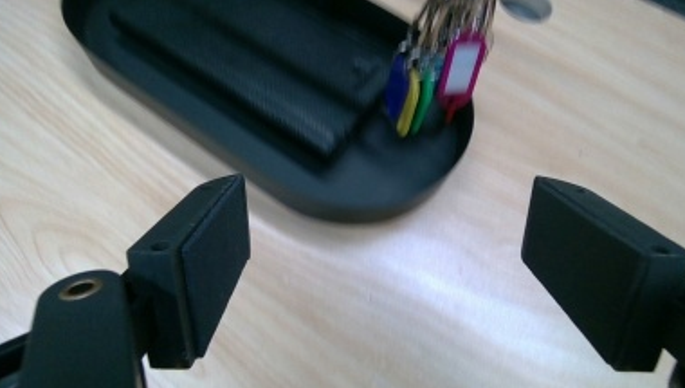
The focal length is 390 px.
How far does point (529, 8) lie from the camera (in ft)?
1.11

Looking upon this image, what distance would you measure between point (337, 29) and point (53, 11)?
206 millimetres

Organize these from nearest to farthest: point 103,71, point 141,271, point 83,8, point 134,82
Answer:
point 141,271, point 134,82, point 103,71, point 83,8

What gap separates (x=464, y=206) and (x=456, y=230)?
0.02 metres

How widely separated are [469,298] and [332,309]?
0.259 ft

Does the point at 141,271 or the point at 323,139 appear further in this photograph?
the point at 323,139

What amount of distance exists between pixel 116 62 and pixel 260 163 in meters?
0.13

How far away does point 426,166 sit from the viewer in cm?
25.4

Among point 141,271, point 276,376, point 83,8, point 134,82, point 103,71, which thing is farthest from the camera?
point 83,8

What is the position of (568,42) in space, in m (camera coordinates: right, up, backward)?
(0.194, 0.130, -0.324)

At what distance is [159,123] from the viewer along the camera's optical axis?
0.25 meters

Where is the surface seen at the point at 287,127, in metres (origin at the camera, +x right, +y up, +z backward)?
(-0.033, 0.041, -0.240)

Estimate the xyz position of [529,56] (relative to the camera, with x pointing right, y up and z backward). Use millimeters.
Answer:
(153, 112, -312)

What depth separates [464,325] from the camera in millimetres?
217

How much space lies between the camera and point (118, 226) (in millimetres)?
224

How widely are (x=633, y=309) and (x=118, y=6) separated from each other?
0.32 metres

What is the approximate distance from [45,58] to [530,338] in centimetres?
35.5

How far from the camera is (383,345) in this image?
20.9cm

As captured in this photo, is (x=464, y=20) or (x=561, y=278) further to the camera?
(x=464, y=20)

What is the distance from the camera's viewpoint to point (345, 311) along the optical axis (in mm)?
215

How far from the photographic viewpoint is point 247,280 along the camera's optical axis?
0.713 ft

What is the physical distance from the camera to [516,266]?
235mm

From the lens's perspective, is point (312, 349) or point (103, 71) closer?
point (312, 349)
